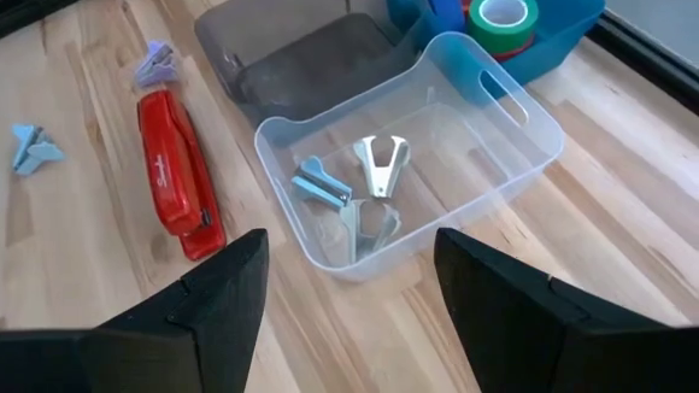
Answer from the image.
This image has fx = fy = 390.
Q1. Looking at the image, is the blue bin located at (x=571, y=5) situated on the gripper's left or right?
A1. Right, no doubt.

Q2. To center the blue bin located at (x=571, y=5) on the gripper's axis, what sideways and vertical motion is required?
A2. It's 8.6in to the right and 3.1in up in the gripper's frame.

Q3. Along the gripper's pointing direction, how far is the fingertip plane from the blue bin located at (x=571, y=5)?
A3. Roughly 11.3in ahead of the tips.

